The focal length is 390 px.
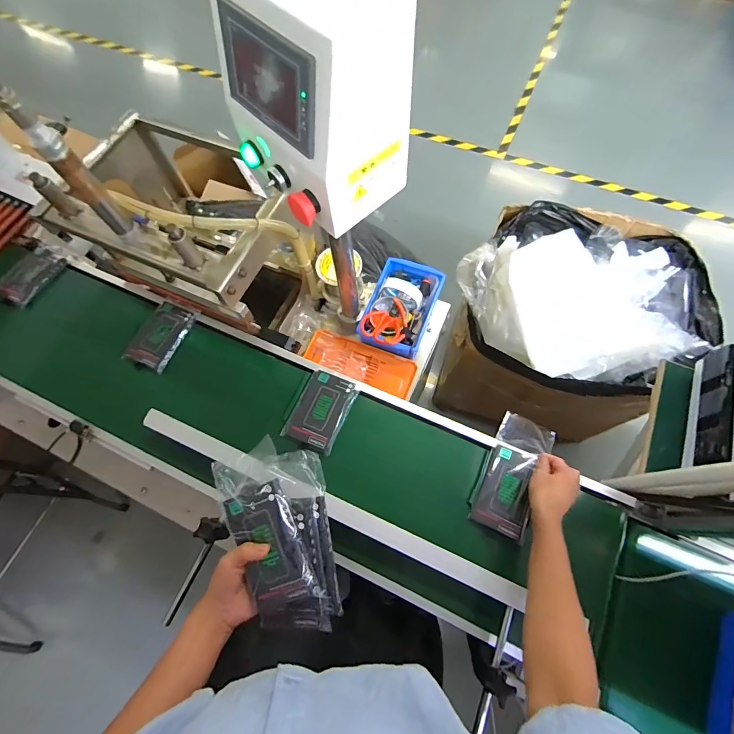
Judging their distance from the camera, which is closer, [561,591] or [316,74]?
[316,74]

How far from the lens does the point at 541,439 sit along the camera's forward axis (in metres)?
0.628

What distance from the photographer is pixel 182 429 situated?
660 mm

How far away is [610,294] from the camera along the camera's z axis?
1011mm

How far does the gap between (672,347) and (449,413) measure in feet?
2.459

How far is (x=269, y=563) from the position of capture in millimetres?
444

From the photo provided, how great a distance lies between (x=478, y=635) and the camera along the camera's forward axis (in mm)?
579

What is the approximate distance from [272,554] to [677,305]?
1.148 meters

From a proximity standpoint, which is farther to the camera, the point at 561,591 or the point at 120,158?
the point at 120,158

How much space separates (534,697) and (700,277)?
42.00 inches

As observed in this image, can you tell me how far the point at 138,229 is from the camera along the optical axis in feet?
2.020

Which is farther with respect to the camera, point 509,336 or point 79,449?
point 509,336

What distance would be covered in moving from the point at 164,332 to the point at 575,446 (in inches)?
45.61

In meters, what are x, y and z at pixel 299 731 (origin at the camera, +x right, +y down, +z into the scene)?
(-0.050, 0.267, 0.283)

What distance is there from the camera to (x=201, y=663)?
423 mm

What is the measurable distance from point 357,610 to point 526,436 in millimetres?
381

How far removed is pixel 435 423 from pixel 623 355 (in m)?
0.576

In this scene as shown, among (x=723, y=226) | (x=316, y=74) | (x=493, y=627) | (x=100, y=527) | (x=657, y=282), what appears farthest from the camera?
(x=723, y=226)

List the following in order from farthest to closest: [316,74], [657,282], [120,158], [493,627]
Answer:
1. [657,282]
2. [120,158]
3. [493,627]
4. [316,74]

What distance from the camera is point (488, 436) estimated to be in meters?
0.679

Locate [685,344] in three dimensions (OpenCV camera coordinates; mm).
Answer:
(766, -53, 927)

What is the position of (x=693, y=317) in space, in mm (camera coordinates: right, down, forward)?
(818, -125, 966)

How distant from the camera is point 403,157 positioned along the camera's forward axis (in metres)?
0.452
